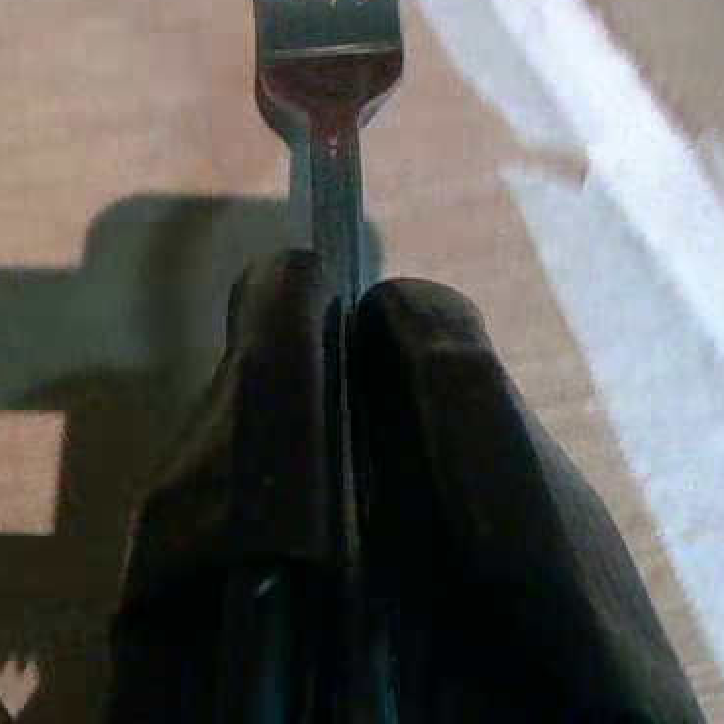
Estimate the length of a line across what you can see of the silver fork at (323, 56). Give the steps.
True size ≈ 2.9 cm
Edge pixels: (258, 59), (401, 53)
Size in the image = √((401 - 258)² + (59 - 53)²) = 143 px
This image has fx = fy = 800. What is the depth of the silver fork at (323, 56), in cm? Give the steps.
Depth = focal length · true size / size in the image = 800 · 2.9 / 143 = 16.2 cm
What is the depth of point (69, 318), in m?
0.134
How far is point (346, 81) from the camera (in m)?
0.160
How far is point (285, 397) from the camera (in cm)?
6.8
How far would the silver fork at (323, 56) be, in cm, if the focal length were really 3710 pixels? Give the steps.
Depth = focal length · true size / size in the image = 3710 · 2.9 / 143 = 75.2 cm
